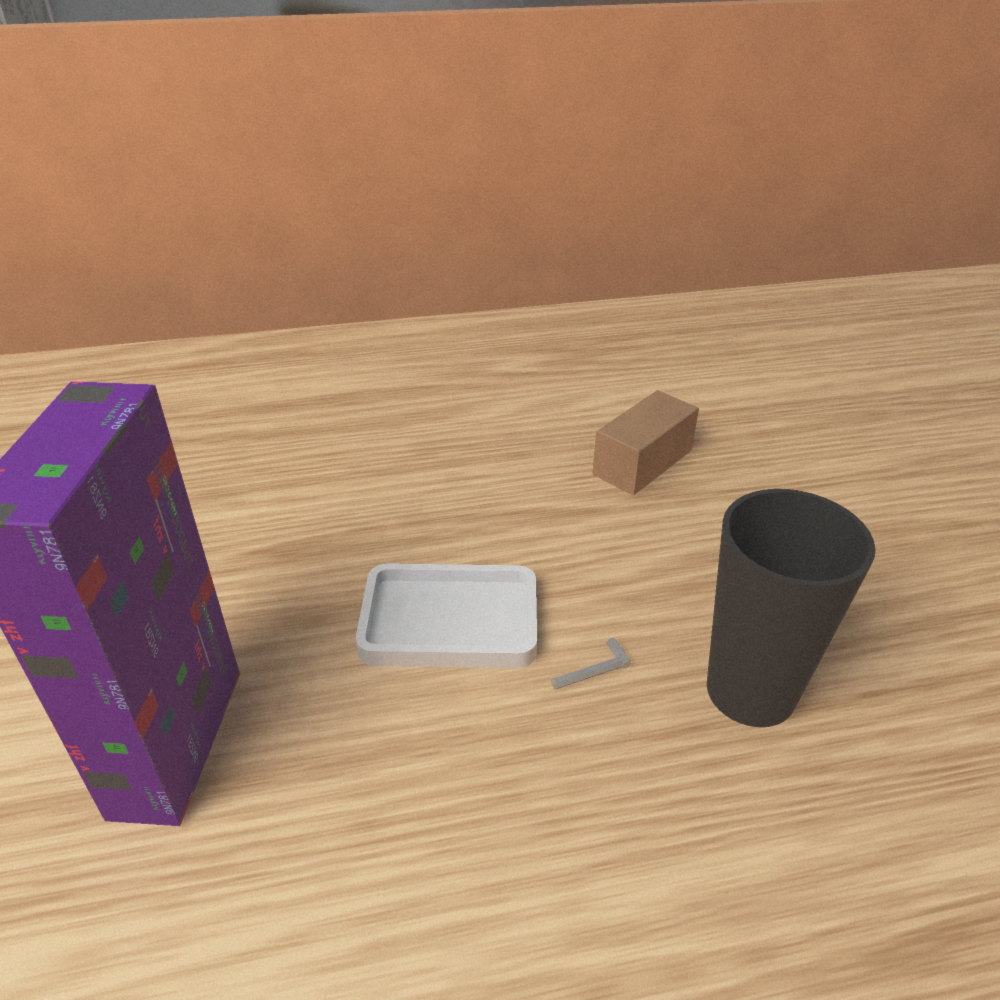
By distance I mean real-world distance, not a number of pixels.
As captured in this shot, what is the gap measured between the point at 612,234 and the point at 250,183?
1.240 feet

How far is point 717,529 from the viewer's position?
1.850 feet

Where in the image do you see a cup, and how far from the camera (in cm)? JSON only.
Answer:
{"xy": [775, 609], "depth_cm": 37.7}

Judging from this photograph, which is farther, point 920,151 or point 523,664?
point 920,151

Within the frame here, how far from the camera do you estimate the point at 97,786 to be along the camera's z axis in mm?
378

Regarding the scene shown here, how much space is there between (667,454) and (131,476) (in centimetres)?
38.0

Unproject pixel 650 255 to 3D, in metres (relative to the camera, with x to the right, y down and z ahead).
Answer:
(0.168, -0.273, 0.939)

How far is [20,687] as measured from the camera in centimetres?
45.9

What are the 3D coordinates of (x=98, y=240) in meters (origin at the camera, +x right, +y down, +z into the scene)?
(-0.386, -0.250, 0.808)

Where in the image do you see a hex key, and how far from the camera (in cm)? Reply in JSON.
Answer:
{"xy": [595, 668], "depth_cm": 46.3}

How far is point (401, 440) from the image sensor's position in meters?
0.644

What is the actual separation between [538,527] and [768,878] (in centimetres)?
25.9

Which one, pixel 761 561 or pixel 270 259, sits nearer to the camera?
pixel 761 561

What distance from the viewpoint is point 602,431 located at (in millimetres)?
585

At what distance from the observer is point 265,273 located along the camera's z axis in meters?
0.862

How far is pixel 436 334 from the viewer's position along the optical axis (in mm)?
779

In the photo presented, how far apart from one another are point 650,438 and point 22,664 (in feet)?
1.305

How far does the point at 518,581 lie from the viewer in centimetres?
51.9

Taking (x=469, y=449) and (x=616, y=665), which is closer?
(x=616, y=665)
